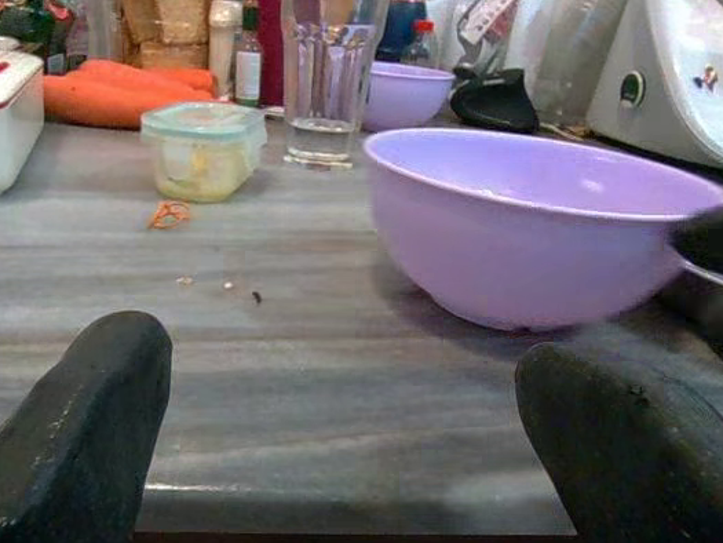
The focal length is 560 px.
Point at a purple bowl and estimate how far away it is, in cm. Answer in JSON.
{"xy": [533, 219], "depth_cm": 17.6}
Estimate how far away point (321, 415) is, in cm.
17.6
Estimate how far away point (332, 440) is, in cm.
16.6
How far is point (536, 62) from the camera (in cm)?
71.3
